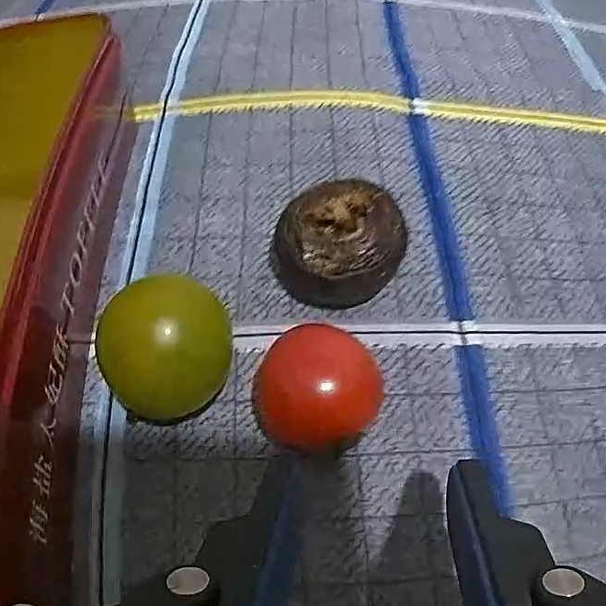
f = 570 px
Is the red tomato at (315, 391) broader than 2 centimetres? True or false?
true
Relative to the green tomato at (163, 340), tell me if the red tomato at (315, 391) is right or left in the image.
right
